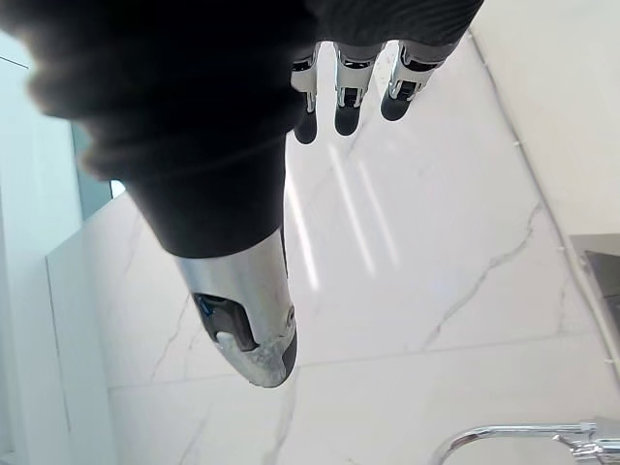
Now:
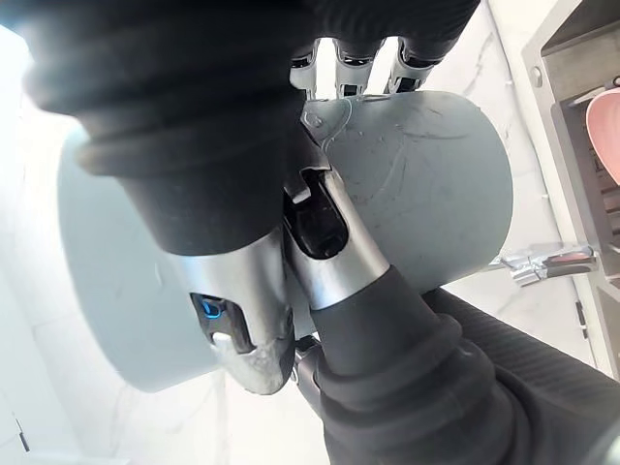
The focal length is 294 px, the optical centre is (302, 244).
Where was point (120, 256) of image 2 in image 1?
out of view
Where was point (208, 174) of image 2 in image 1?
on the gripper
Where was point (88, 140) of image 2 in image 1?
on the gripper
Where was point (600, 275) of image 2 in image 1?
out of view
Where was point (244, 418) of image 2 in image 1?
out of view
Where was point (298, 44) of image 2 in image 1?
on the gripper
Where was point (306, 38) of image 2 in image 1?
on the gripper
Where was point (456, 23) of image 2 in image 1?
on the gripper
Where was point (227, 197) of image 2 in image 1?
on the gripper
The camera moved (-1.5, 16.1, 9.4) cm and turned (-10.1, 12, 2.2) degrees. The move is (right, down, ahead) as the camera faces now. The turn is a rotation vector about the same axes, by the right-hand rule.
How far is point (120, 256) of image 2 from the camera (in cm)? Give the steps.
Same point in image 1: out of view, so can't triangulate
Depth ≈ 8.5 cm
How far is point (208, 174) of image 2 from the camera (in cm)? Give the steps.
Same point in image 1: it moves with the camera, so can't triangulate
Depth ≈ 5.4 cm
